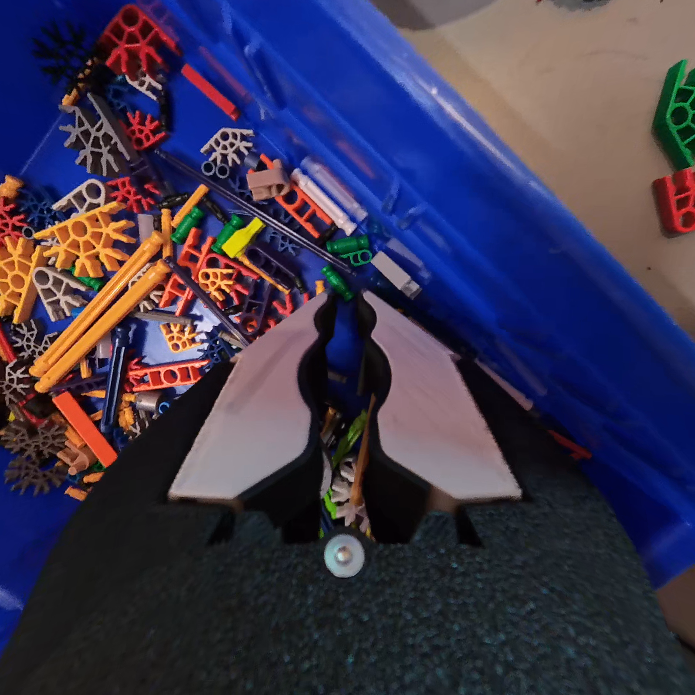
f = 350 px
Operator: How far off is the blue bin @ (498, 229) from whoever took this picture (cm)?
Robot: 5.9cm
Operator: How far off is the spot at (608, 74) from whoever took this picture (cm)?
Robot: 12.9cm
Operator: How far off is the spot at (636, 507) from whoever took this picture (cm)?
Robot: 12.9cm
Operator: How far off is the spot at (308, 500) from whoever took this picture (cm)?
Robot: 7.6cm
